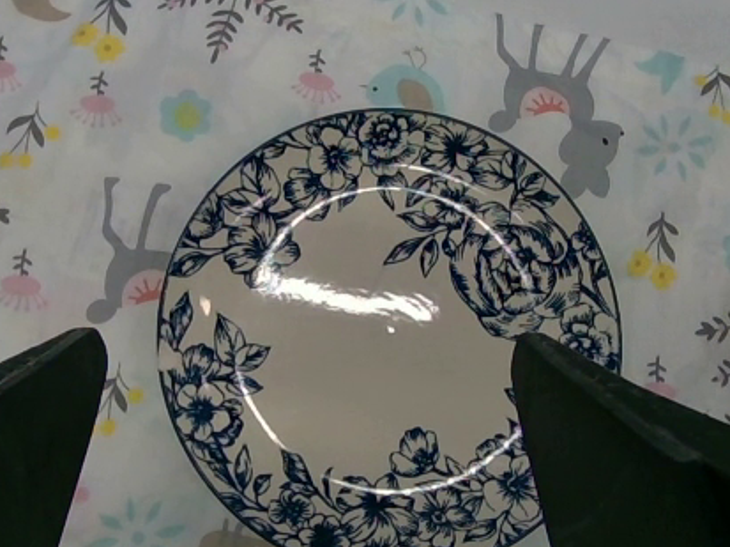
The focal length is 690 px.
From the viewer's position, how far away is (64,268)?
326 millimetres

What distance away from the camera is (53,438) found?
12.1 cm

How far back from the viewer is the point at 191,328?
317mm

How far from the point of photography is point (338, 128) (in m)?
0.332

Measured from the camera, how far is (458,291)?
0.340 m

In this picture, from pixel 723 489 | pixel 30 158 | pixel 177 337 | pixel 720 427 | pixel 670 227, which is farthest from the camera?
pixel 670 227

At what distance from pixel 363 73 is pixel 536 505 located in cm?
22.6

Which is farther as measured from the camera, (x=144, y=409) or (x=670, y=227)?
(x=670, y=227)

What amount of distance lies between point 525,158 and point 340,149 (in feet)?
0.295

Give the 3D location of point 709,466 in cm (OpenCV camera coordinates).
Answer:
(3.8, 2.1, 7.7)

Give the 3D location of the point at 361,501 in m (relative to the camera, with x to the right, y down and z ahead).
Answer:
(-0.002, 0.105, 0.318)

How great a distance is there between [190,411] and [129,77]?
171mm

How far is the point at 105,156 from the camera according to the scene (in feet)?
1.103

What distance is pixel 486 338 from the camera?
338mm

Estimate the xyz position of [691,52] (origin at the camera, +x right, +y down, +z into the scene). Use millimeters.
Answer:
(178, -121, 381)

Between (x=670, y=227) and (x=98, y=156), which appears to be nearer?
(x=98, y=156)

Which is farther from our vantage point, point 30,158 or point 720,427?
point 30,158

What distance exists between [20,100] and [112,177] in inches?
2.48

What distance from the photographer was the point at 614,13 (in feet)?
1.244

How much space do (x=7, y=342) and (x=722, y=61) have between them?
0.398 m

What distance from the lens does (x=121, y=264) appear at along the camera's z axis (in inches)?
12.95

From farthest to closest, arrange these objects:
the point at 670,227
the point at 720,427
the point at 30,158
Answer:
1. the point at 670,227
2. the point at 30,158
3. the point at 720,427

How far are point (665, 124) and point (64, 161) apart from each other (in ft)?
1.022
